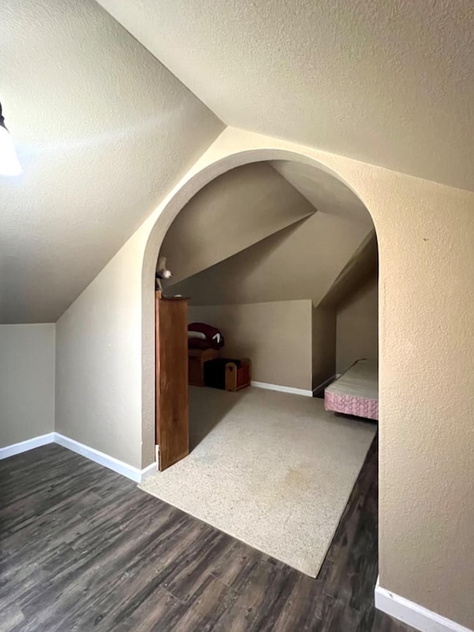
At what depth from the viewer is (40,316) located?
271 cm

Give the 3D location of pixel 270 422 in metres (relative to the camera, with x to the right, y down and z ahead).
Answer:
(0.39, 1.23, 3.45)

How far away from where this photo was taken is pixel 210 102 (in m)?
1.39

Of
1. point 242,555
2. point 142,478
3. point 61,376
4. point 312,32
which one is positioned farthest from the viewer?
point 61,376

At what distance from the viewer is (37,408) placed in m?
2.87

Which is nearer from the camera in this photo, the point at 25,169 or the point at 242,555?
the point at 25,169

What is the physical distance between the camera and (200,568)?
5.10 ft

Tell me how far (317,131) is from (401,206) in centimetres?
46

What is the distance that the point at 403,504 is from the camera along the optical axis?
1.27m

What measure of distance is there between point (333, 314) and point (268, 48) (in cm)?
492

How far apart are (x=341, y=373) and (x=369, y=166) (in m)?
4.70

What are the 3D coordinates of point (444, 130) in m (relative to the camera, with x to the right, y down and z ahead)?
(0.53, -0.48, 0.74)

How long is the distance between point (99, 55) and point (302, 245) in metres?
2.78

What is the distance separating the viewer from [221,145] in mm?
1715

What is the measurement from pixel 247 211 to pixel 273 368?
2.93 m

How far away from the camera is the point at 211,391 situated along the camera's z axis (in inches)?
181

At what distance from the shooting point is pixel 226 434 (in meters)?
3.12

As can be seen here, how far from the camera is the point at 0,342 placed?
261 cm

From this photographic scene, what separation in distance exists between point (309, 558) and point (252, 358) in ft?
11.4

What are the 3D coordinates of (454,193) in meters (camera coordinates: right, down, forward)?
(0.84, -0.47, 1.12)

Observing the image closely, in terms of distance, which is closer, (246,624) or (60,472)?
(246,624)

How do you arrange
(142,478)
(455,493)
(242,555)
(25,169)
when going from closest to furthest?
(455,493), (25,169), (242,555), (142,478)

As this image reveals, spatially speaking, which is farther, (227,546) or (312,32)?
(227,546)
